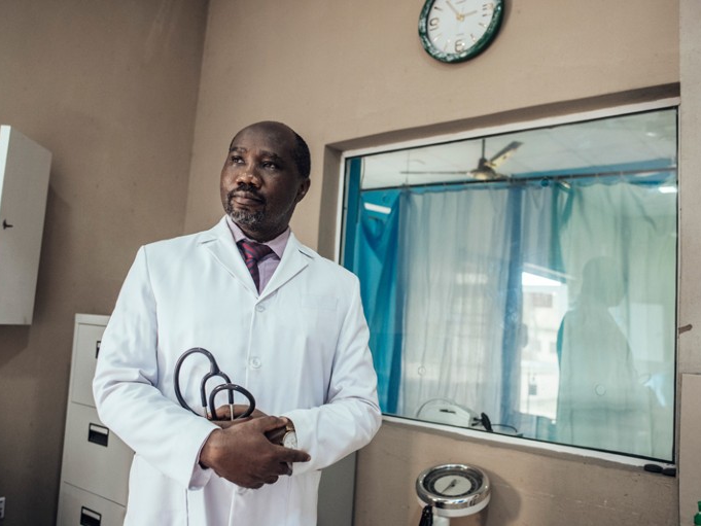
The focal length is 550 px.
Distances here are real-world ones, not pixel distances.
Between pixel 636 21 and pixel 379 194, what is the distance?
1262mm

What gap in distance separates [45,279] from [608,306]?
249 cm

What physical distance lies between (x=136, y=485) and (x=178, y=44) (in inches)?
106

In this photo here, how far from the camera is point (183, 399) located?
1069 millimetres

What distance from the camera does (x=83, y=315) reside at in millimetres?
2426

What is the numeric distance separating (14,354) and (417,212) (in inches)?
76.6

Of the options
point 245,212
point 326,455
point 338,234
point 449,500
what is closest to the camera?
point 326,455

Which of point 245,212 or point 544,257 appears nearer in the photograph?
point 245,212

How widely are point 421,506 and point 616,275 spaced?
121 centimetres

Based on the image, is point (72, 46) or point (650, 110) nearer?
point (650, 110)

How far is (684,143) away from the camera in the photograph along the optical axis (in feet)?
5.27

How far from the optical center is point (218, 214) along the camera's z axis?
9.84 feet

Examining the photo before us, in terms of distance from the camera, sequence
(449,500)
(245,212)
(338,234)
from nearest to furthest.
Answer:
(245,212), (449,500), (338,234)

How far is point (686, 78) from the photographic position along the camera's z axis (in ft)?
5.29

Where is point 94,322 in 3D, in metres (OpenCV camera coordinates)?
(-1.11, 0.26, 2.35)

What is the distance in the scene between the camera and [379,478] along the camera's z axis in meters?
2.33

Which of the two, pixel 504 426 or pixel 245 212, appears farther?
pixel 504 426

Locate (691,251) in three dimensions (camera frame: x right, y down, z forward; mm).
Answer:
(972, -32, 1592)

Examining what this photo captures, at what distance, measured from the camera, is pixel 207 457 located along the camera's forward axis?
928mm

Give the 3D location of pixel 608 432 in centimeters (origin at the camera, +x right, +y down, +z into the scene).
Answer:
(99, 65, 212)

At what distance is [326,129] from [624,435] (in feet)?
5.95

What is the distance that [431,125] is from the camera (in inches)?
91.9

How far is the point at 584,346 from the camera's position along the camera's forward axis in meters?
2.22
